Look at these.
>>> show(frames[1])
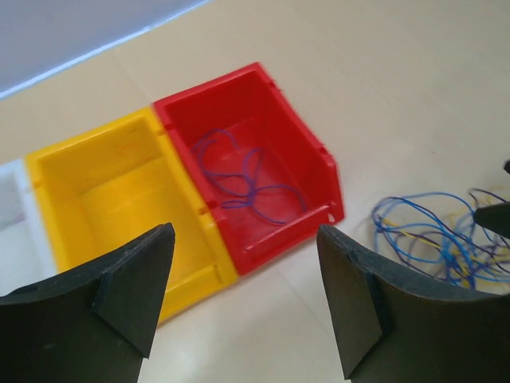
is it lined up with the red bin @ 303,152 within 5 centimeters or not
Nope
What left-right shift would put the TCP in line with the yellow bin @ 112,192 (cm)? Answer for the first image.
Left: 15.4 centimeters
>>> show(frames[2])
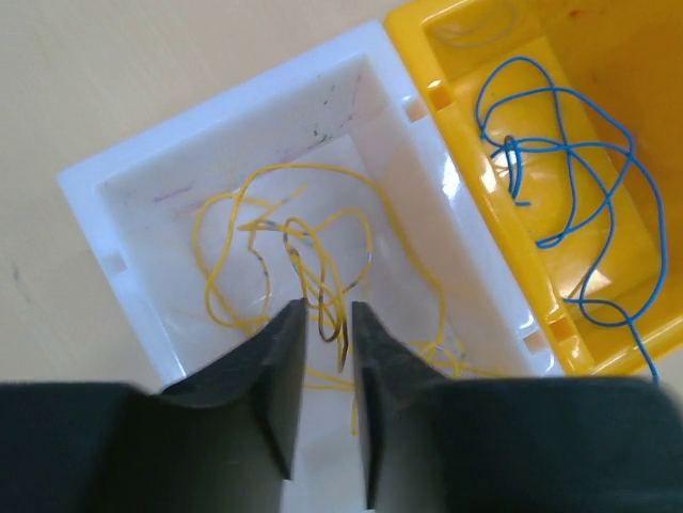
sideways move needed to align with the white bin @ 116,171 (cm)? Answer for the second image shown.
Left: 6.8 centimeters
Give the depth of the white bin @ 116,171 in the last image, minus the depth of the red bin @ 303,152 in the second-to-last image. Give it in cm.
-17.5 centimeters
